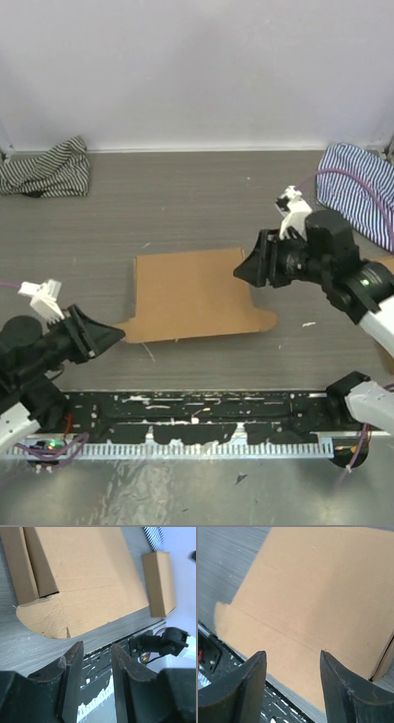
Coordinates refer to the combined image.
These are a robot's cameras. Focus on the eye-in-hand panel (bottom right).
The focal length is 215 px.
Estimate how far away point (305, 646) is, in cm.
28.6
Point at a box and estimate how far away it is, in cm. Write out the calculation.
Position in the image: (335, 593)
Edge pixels: (274, 676), (376, 529)
Size in pixels = √((376 - 274)² + (676 - 529)²) = 179 px
Real size ≈ 24.0 cm
Depth = focal length · real size / size in pixels = 215 · 24.0 / 179 = 28.8 cm
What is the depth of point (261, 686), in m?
0.12
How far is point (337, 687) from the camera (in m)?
0.09
